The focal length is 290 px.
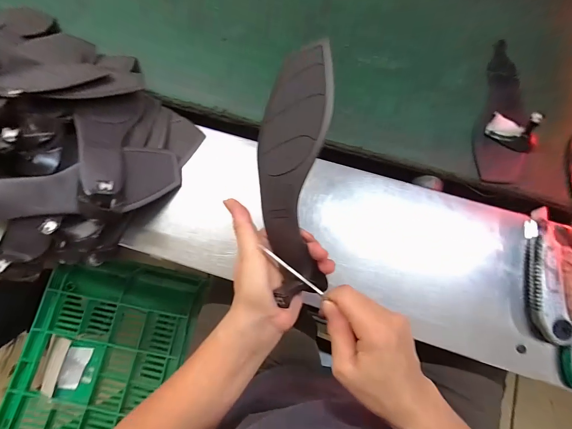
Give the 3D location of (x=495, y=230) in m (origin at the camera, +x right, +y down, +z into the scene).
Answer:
(0.278, 0.022, 0.384)

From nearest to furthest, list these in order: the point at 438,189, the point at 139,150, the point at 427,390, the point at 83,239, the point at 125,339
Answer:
the point at 427,390 → the point at 83,239 → the point at 139,150 → the point at 438,189 → the point at 125,339

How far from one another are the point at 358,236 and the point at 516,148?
276 mm

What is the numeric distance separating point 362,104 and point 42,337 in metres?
0.741

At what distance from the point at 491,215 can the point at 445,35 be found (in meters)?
0.323

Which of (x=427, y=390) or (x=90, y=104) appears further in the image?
(x=90, y=104)

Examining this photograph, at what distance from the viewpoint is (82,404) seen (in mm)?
550

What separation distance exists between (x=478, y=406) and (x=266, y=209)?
402 millimetres

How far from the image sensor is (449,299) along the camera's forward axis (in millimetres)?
366

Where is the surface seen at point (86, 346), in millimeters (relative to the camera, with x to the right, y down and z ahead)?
(-396, 263, 576)

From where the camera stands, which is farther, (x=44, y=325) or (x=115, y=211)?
(x=44, y=325)

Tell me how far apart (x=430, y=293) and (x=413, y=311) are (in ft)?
0.102

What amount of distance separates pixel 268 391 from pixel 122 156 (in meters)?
0.345

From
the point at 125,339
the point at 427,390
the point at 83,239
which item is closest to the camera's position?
the point at 427,390

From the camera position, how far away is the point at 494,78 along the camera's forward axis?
1.588 feet

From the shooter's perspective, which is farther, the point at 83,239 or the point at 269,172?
the point at 83,239

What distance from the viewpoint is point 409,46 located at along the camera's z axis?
0.524 meters

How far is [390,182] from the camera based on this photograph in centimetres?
41.0

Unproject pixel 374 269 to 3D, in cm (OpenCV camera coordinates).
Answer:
(11.4, 7.1, 37.2)

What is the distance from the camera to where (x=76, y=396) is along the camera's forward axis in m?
0.551

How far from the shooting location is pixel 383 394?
235mm

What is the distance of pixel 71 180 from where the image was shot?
34.2cm

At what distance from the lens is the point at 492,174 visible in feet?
1.379
